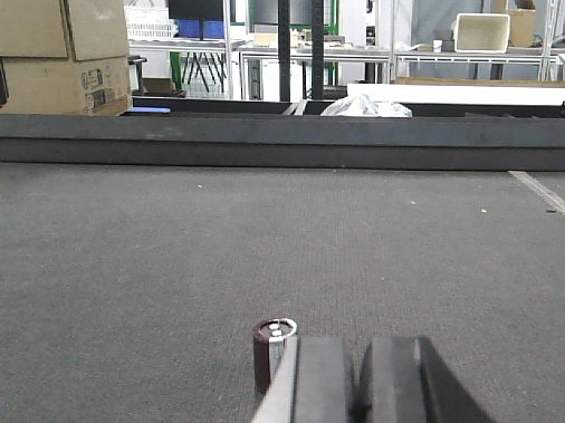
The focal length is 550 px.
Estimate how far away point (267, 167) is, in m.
0.889
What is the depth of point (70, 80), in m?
0.883
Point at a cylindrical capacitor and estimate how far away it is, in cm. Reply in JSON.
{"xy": [271, 334], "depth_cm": 35.4}
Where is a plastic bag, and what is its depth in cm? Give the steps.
Position in the image: (358, 105)
Endpoints: (329, 106), (402, 106)
Size in pixels = 402 - 329 = 73 px
True size: about 22.7 cm
Depth = focal length * true size / size in pixels = 550 * 22.7 / 73 = 171.0 cm
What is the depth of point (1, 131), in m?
0.866
